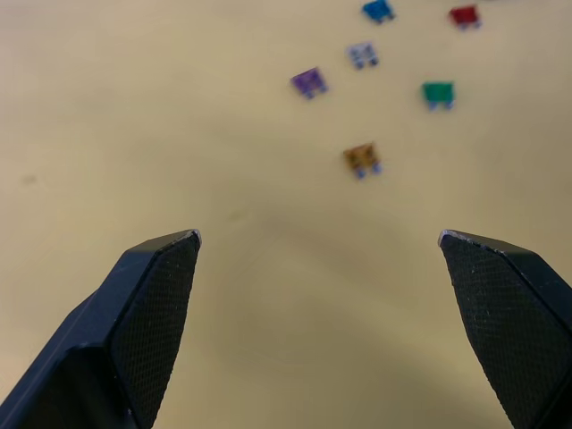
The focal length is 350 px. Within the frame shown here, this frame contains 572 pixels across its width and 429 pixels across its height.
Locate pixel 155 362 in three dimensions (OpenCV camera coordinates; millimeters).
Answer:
(-26, 30, 70)

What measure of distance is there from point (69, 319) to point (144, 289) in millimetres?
13

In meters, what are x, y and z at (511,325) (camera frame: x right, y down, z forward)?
(0.046, 0.023, 0.071)

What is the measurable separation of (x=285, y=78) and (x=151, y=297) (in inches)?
7.98

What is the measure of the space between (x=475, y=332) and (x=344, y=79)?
0.625 feet

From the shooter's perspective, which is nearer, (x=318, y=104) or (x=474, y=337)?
(x=474, y=337)

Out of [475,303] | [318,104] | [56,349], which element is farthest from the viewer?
[318,104]

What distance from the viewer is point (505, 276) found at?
0.073m

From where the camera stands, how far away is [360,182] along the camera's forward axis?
19.6 centimetres

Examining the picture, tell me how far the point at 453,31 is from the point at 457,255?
0.726ft

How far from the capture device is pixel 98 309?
61 millimetres

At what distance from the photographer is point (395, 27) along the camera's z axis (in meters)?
0.254

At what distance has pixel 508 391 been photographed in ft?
0.236

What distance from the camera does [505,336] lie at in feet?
0.239

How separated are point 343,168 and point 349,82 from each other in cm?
6.9

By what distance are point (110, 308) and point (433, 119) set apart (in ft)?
0.690

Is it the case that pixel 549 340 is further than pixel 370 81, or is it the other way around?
pixel 370 81

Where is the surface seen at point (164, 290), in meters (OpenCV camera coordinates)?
(-0.025, 0.017, 0.075)

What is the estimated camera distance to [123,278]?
0.067 metres

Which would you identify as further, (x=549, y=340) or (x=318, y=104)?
(x=318, y=104)

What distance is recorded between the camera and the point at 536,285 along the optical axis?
66mm

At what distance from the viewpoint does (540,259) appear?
7.3cm

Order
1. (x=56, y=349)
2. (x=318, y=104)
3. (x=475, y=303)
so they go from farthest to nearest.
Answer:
1. (x=318, y=104)
2. (x=475, y=303)
3. (x=56, y=349)
